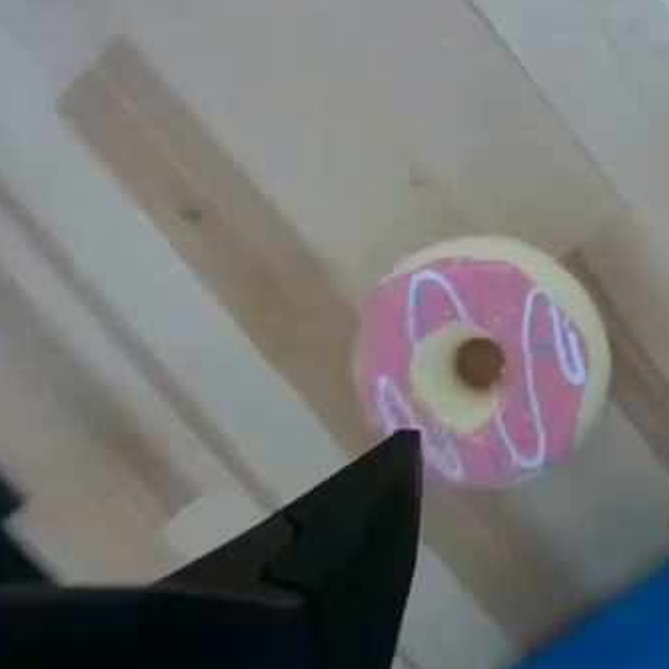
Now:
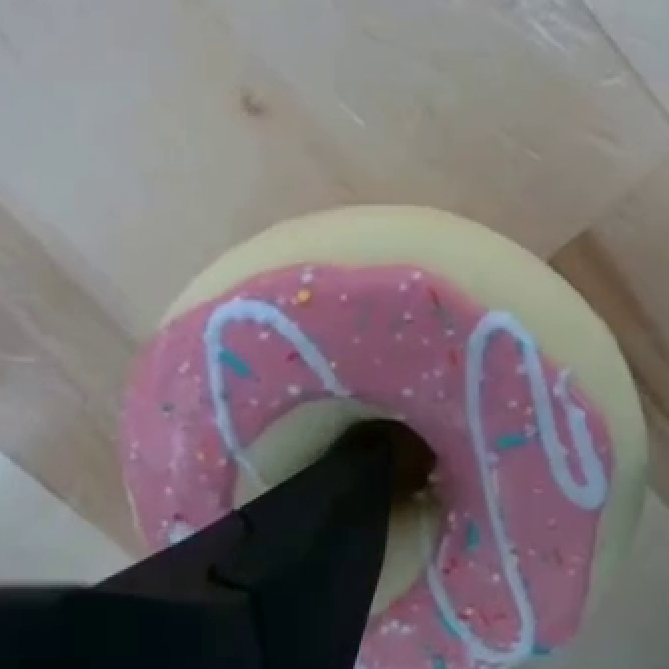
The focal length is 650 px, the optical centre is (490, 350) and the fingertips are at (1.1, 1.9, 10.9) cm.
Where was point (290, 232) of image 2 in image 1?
[449, 243]
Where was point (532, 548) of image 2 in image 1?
[547, 404]
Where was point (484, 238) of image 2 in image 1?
[534, 252]
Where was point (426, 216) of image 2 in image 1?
[510, 240]
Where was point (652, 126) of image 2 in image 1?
[612, 201]
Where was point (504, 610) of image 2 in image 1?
[531, 437]
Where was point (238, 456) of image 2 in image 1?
[415, 343]
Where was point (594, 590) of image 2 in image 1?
[570, 427]
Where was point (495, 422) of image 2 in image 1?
[534, 337]
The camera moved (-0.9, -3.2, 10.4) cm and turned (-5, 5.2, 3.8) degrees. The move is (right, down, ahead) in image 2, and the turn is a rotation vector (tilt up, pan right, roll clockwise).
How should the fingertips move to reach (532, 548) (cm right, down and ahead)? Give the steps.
Same point in image 1: (547, 404)
Lens distortion: small
With the camera's turn undone = (547, 404) rotated by (5, -5.2, -3.8) degrees = (489, 345)
Disparity in y = 345 - 548 = -203 px
Pixels from centre = 345 - 350 = -5 px
Depth = (focal length * move down - pixels from centre * move ahead) / disparity = (650 * (-3.2) - (-5) * 10.4) / (-203) = (-2080 - (-52)) / (-203) = -2028 / (-203) = 10.0 cm
Right of the camera = (x - centre x) * depth / focal length = (532 - 490) * 10.0 / 650 = 0.6 cm
Down from the camera = (y - centre y) * depth / focal length = (548 - 350) * 10.0 / 650 = 3.0 cm
From the fingertips = (right, down, depth) - fingertips = (0.6, 3.0, 10.0) - (1.1, 1.9, 10.9) = (-0.5, 1.1, -0.9) cm
Would closing now pinch that exact spot? yes
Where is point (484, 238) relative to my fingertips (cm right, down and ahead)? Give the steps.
Same point in image 1: (534, 252)
Lens distortion: small
With the camera's turn undone = (534, 252) rotated by (5, -5.2, -3.8) degrees = (467, 192)
Disparity in y = 192 - 238 = -46 px
Pixels from centre = 192 - 350 = -158 px
Depth = (focal length * move down - pixels from centre * move ahead) / disparity = (650 * (-3.2) - (-158) * 10.4) / (-46) = (-2080 - (-1643.2)) / (-46) = -436.8 / (-46) = 9.5 cm
Right of the camera = (x - centre x) * depth / focal length = (484 - 490) * 9.5 / 650 = -0.1 cm
Down from the camera = (y - centre y) * depth / focal length = (238 - 350) * 9.5 / 650 = -1.6 cm
From the fingertips = (right, down, depth) - fingertips = (-0.1, -1.6, 9.5) - (1.1, 1.9, 10.9) = (-1.2, -3.5, -1.4) cm
Would closing now pinch that exact spot? no
